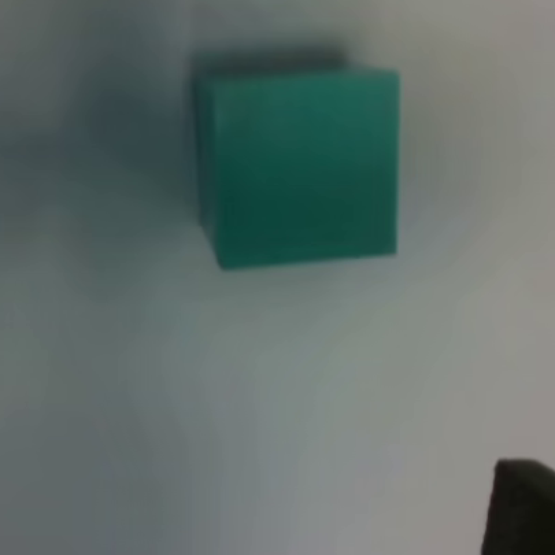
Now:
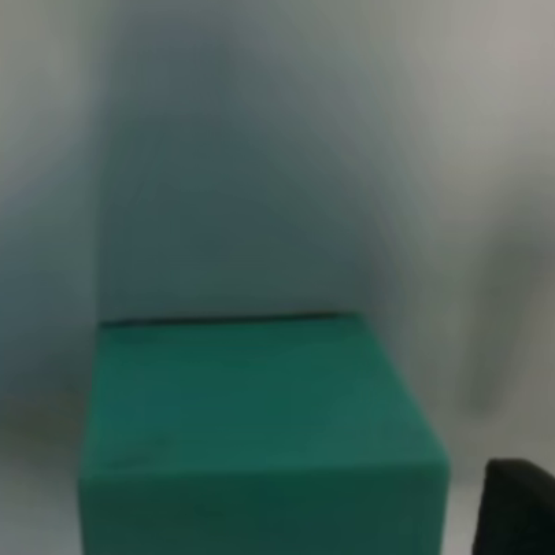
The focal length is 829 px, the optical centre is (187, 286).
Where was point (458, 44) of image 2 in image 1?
out of view
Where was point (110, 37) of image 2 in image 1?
out of view
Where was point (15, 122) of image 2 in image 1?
out of view
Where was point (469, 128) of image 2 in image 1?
out of view
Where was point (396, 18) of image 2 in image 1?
out of view
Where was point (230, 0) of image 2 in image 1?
out of view
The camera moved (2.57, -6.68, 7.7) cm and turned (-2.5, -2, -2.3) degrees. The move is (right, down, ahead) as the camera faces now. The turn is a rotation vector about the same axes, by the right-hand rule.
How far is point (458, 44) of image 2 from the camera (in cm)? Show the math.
In image 1: out of view, so can't triangulate
Estimated depth ≈ 10.3 cm
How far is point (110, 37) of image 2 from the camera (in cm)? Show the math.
In image 1: out of view, so can't triangulate
Estimated depth ≈ 10.2 cm
